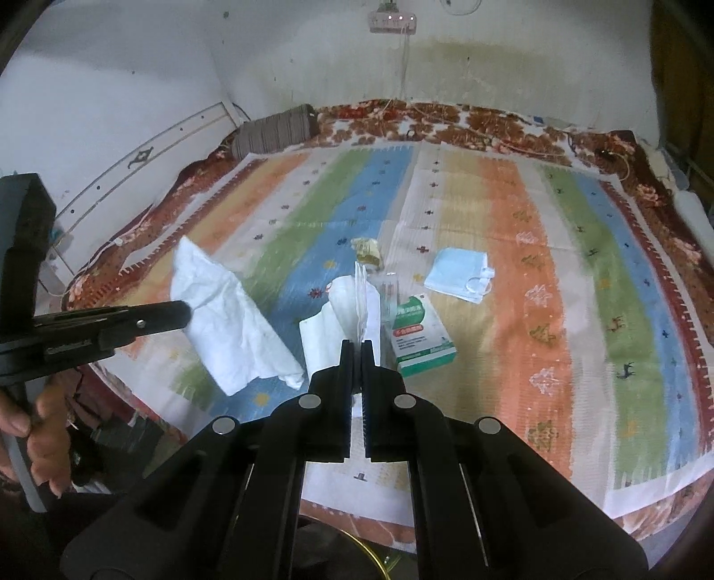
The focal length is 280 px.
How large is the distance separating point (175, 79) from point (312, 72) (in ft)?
2.300

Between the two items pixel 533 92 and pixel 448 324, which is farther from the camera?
pixel 533 92

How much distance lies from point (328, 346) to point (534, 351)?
0.926 feet

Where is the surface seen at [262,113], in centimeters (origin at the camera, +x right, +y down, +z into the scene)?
(-48.5, -89.7, 119.9)

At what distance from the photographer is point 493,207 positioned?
0.498m

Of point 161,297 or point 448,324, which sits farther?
point 161,297

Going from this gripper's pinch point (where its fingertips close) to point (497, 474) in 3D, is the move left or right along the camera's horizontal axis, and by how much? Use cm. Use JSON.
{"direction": "right", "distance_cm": 3.3}

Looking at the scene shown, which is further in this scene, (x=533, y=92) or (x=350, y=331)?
(x=533, y=92)

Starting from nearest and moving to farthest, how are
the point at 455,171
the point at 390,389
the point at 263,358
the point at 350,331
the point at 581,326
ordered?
the point at 390,389
the point at 350,331
the point at 263,358
the point at 581,326
the point at 455,171

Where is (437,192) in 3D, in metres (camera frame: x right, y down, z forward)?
(0.185, -0.199, 0.562)

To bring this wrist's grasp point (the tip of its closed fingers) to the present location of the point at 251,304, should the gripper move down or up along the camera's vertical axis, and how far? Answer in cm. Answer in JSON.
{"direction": "up", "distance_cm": 2.1}

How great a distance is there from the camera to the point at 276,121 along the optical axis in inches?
39.89

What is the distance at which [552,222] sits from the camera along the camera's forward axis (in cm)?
44.3

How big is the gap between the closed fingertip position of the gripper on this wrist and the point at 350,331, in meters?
0.014

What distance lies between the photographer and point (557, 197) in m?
0.504

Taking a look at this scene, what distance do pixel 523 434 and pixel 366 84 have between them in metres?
1.244

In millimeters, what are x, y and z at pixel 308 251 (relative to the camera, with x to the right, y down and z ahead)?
(-82, -55, 488)

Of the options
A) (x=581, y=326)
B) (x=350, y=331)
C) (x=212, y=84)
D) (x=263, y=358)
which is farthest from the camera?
(x=212, y=84)

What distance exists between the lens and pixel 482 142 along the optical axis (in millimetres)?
737

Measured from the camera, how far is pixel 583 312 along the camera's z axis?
0.302m

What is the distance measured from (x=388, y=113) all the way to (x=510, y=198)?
68.7cm

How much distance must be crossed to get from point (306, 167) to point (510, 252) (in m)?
0.619

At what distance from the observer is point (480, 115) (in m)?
0.806

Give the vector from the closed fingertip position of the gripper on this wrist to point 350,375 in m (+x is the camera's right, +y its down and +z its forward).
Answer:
(-0.003, -0.002, -0.033)

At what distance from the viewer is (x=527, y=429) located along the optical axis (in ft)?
0.739

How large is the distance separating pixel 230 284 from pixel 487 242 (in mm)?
411

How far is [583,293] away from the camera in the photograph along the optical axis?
1.053 ft
